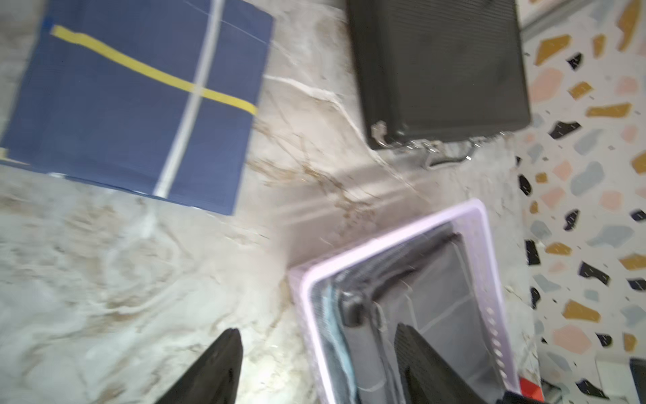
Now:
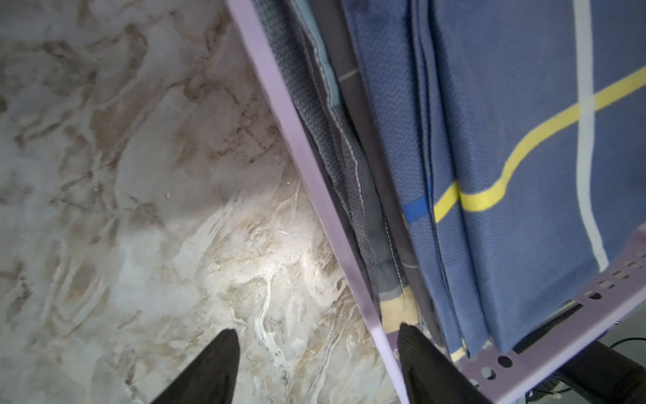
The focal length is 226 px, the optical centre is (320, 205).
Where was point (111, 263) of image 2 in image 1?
out of view
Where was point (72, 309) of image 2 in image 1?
out of view
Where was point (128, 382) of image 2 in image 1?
out of view
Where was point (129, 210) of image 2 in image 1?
out of view
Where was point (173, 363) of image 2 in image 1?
out of view
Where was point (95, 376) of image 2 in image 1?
out of view
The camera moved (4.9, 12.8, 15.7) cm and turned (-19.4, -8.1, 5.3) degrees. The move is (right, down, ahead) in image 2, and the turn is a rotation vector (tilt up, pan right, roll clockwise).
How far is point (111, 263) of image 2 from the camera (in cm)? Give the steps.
Match in image 1: out of view, so can't triangulate
Estimated depth ≈ 14.0 cm
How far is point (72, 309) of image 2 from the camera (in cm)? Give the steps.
Match in image 1: out of view, so can't triangulate
Estimated depth ≈ 14.0 cm
